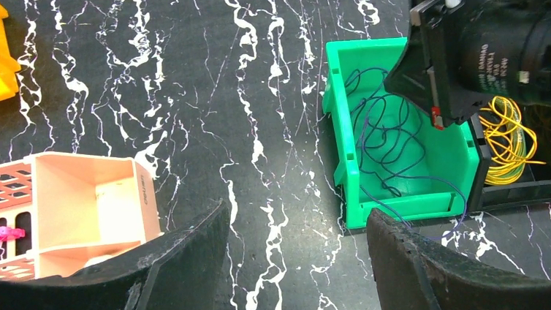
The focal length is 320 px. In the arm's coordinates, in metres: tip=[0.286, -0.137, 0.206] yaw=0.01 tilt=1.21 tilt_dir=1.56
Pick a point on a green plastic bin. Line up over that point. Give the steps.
Green plastic bin: pixel (430, 199)
Going straight down, the gripper lands at: (290, 250)
Error right in the image ~ 0.133 m
Error up in the image ~ 0.044 m
Image right, in the arm's axes = (cos(yaw), sin(yaw)) = (cos(0.01), sin(0.01)) = (1.000, 0.010)
Image up, in the arm's axes = (-sin(yaw), cos(yaw)) = (-0.010, 1.000)
Move = error right * image right + error up * image up = 0.133 * (1.000, 0.010) + 0.044 * (-0.010, 1.000) = (0.133, 0.045) m
Target = tip + move = (0.286, -0.137) + (0.133, 0.045) = (0.419, -0.092) m
Distance to move = sqrt(0.133**2 + 0.045**2) = 0.140 m
Already lined up (within 0.02 m)? 0.140 >= 0.02, so no
